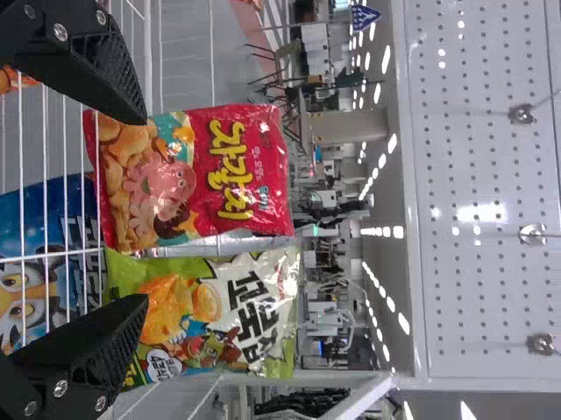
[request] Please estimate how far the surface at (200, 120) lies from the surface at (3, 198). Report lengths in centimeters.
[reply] ~26.1cm.
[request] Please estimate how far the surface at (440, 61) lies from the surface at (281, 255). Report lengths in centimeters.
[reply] ~31.3cm.
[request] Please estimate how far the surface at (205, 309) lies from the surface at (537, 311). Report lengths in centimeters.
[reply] ~38.4cm.
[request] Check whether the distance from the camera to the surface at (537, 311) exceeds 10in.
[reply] Yes.
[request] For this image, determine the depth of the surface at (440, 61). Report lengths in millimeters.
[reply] ~426mm.
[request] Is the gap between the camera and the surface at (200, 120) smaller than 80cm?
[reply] Yes.
